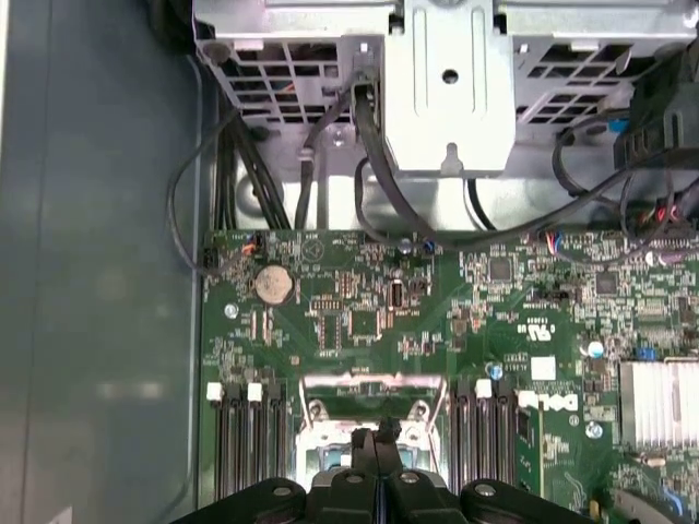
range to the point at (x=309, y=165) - 0.256 meters
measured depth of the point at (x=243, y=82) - 0.202 meters
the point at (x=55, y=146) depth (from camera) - 0.126 meters
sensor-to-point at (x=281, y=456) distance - 0.230 meters
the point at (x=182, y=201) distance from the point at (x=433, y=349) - 0.152 meters
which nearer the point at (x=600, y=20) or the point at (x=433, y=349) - the point at (x=600, y=20)
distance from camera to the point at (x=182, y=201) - 0.217 meters
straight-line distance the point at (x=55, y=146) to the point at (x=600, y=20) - 0.196 meters
